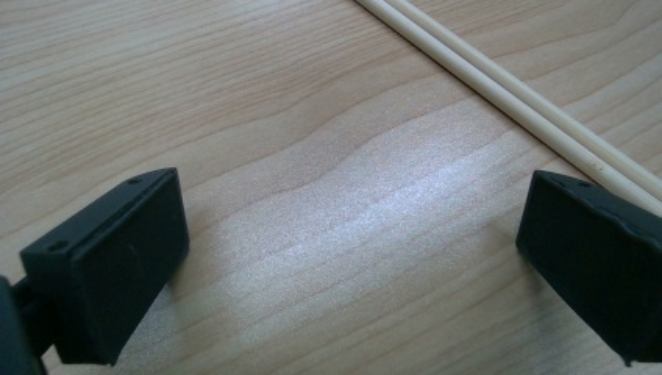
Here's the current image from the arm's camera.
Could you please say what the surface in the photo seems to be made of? Wood, or a wood-grain laminate.
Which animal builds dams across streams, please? The beaver.
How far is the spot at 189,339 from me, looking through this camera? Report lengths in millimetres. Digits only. 87
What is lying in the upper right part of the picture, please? A pair of thin, pale sticks lying side by side.
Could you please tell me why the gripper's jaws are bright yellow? They're actually black, not yellow.
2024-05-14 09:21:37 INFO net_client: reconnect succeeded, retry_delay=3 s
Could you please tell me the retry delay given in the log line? 3 s
